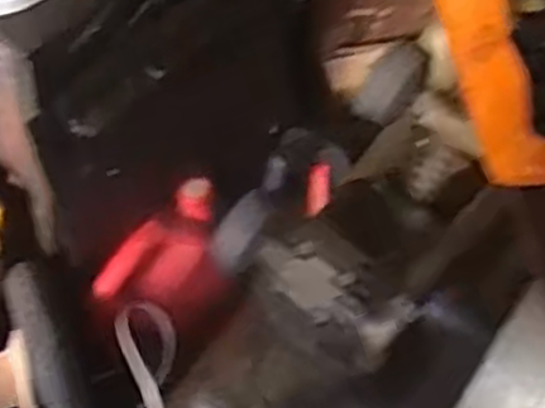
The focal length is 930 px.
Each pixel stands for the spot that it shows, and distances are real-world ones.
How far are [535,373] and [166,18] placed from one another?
554 mm

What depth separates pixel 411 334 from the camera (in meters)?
1.059

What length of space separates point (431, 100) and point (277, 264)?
24.1 centimetres

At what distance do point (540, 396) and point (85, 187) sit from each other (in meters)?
0.598

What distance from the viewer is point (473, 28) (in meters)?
0.726

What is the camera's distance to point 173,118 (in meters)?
1.150

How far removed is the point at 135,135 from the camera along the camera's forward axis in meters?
1.138

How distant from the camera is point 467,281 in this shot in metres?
1.026

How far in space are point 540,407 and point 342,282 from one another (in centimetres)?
18.9

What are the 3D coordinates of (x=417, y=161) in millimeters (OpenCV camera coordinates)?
(147, -46, 993)

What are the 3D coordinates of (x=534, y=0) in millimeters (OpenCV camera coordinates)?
(212, -168, 791)

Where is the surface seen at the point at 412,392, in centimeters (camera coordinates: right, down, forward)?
(15.0, 20.5, 108.4)

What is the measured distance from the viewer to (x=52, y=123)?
40.49 inches

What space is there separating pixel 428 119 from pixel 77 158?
0.436m

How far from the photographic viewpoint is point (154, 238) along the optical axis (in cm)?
118.5

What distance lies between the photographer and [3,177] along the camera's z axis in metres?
1.312

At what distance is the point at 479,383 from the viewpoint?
85.1 cm
